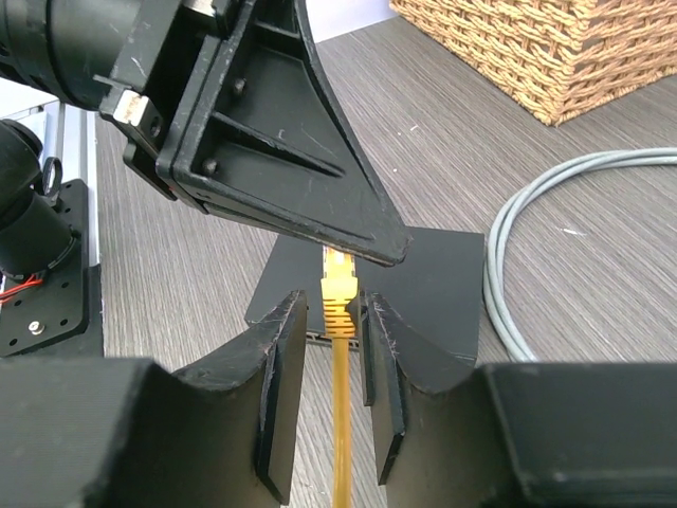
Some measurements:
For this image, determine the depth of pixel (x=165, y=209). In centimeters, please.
40.8cm
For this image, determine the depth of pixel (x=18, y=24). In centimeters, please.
13.2cm
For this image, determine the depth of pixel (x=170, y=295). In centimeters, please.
34.2cm
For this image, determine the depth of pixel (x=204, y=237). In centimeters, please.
37.6cm
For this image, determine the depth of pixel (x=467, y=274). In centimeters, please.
28.7cm
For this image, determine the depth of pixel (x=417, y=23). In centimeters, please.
55.3cm
